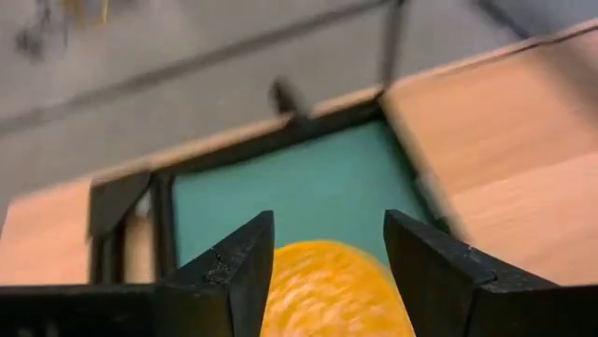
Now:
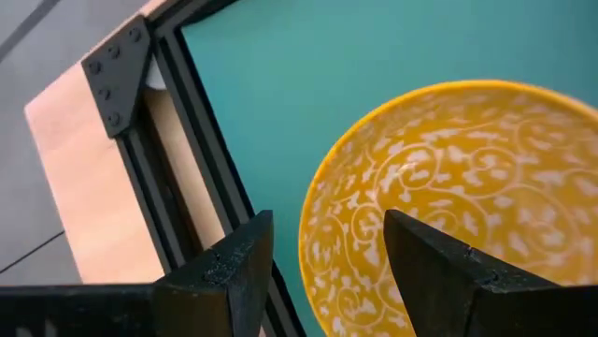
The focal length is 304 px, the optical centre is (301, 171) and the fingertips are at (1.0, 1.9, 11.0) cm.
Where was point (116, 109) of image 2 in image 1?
[101, 221]
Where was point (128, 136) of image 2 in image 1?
[104, 240]
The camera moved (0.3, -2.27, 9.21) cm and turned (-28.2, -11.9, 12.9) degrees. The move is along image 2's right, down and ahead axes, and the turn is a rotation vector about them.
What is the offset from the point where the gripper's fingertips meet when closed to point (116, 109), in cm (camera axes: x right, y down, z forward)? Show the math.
In image 1: (101, 221)
Lens distortion: small
With the camera's turn undone = (101, 221) rotated by (28.2, 11.9, -12.9) degrees = (179, 105)
Parallax in x = 179 - 116 = 63 px
Pixels from centre = 179 - 301 = -122 px
Depth = (focal length · move right - pixels from centre · move ahead) / parallax = (304 · 0.3 - (-122) · 9.21) / 63 = (91.2 - (-1123.62)) / 63 = 1214.82 / 63 = 19.3 cm
Right of the camera ≈ -12.0 cm
Down from the camera ≈ -4.0 cm
From the fingertips = (right, down, depth) - fingertips = (-12.0, -4.0, 19.3) - (1.0, 1.9, 11.0) = (-13.0, -5.9, 8.3) cm
If I closed now, would that point be between the fingertips? no
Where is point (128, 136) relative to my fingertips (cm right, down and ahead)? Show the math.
In image 1: (104, 240)
Lens distortion: small
With the camera's turn undone = (104, 240) rotated by (28.2, 11.9, -12.9) degrees = (188, 120)
Parallax in x = 188 - 128 = 60 px
Pixels from centre = 188 - 301 = -113 px
Depth = (focal length · move right - pixels from centre · move ahead) / parallax = (304 · 0.3 - (-113) · 9.21) / 60 = (91.2 - (-1040.73)) / 60 = 1131.93 / 60 = 18.9 cm
Right of the camera = (x - centre x) · depth / focal length = (128 - 301) · 18.9 / 304 = -10.8 cm
Down from the camera = (y - centre y) · depth / focal length = (136 - 171) · 18.9 / 304 = -2.2 cm
From the fingertips = (right, down, depth) - fingertips = (-10.8, -2.2, 18.9) - (1.0, 1.9, 11.0) = (-11.8, -4.1, 7.9) cm
If I closed now, would that point be between the fingertips? no
